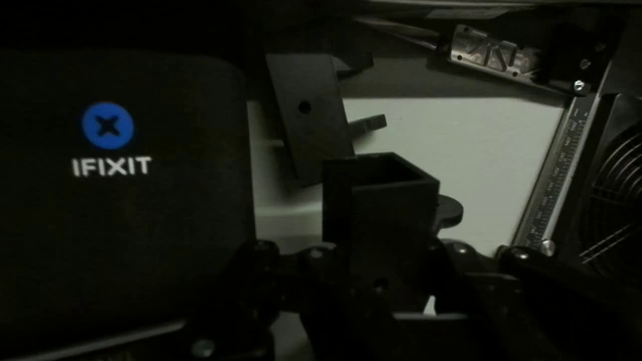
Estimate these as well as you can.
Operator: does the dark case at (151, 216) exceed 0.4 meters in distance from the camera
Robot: No.
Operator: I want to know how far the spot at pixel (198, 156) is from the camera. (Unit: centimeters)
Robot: 17.9 centimeters.
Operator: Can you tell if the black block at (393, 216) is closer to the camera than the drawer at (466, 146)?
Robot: Yes.
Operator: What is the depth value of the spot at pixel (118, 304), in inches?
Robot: 7.0 inches.
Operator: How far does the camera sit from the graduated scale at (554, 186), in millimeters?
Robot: 236 millimeters.
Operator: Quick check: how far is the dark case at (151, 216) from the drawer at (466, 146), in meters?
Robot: 0.183 meters.
